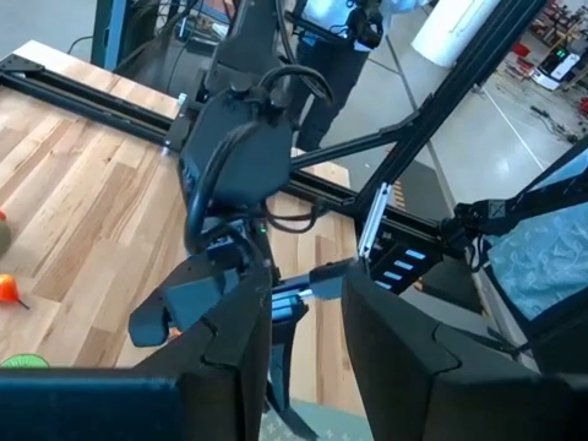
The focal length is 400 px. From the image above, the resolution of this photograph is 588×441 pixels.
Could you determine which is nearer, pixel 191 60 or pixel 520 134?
pixel 191 60

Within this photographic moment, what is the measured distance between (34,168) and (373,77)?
13.349 ft

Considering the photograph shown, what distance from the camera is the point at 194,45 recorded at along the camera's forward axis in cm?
268.5

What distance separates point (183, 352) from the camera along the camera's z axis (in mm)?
62

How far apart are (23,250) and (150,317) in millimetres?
305

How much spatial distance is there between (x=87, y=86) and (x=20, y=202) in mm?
326

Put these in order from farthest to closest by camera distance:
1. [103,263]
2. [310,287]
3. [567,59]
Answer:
[567,59] → [103,263] → [310,287]

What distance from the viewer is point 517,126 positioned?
17.055 ft

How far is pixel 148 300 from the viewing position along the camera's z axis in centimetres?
31.7

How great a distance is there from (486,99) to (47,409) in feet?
20.056

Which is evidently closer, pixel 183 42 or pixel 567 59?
pixel 183 42

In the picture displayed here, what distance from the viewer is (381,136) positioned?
0.729m

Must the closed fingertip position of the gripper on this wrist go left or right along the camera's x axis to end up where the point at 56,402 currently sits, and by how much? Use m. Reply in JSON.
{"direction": "left", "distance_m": 0.024}

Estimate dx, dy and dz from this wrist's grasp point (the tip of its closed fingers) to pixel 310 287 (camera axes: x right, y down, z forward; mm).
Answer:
(8, 28, 174)

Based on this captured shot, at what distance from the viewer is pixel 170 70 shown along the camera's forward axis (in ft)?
8.147

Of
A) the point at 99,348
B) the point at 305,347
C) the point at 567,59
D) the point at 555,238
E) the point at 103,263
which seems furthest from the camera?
the point at 567,59

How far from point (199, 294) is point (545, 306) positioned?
92.07 inches

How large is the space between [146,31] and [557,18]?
19.299 ft

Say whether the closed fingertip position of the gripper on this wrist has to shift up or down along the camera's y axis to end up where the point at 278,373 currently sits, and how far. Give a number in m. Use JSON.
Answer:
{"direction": "down", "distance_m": 0.097}

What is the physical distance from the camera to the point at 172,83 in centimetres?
238.5

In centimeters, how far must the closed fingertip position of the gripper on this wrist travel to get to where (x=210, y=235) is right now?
18.4

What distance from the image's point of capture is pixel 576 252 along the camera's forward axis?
80.12 inches

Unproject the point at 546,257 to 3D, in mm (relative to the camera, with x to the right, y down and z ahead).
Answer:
(1330, 198, 2159)

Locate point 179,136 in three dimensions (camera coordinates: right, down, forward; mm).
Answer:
(-220, -161, 750)

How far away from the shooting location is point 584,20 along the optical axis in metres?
5.425

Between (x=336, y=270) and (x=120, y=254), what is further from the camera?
(x=120, y=254)

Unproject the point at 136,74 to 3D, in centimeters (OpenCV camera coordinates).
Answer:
(-90.8, -84.3, 222.9)
